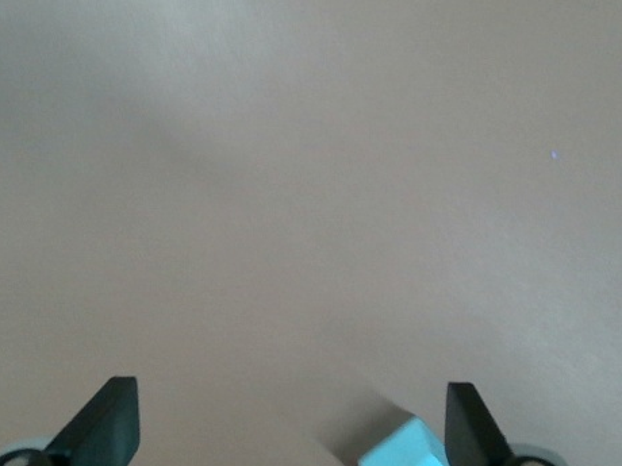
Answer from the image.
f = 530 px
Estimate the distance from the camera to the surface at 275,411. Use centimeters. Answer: 43 centimeters.
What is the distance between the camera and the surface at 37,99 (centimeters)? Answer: 41 centimeters.
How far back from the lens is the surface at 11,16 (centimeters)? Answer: 40 centimeters.
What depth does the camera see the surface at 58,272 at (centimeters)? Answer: 42 centimeters.
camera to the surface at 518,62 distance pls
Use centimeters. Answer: 39 centimeters.
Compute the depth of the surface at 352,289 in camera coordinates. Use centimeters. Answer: 42 centimeters.
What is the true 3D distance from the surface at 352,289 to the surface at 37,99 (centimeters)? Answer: 29 centimeters.
